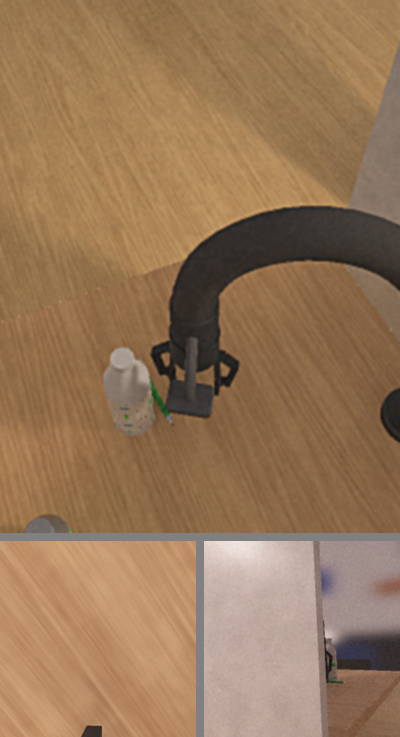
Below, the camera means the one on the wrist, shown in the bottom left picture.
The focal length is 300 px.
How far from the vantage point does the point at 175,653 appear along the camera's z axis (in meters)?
0.142

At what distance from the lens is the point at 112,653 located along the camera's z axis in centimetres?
14.6

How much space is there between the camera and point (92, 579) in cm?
14.0

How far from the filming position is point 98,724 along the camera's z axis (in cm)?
15.6

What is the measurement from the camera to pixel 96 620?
14.4 cm

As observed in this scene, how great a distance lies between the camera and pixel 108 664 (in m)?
0.148

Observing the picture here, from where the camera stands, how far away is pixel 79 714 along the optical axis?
6.14 inches

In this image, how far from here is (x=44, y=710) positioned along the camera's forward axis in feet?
0.520

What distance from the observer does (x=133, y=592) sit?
139 mm
